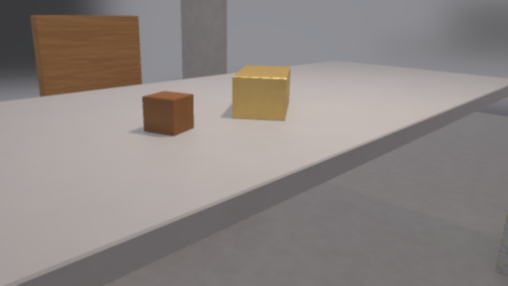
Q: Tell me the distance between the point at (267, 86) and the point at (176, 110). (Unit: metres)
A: 0.146
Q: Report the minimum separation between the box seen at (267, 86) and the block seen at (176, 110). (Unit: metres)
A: 0.076
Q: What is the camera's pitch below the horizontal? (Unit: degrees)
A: 17
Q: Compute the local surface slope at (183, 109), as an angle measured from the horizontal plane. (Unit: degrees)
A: 90
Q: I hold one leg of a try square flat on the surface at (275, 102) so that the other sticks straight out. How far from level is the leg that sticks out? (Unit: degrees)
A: 0
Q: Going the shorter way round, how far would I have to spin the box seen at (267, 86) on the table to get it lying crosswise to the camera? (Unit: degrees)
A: 83
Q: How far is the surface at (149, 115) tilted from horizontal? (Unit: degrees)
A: 90
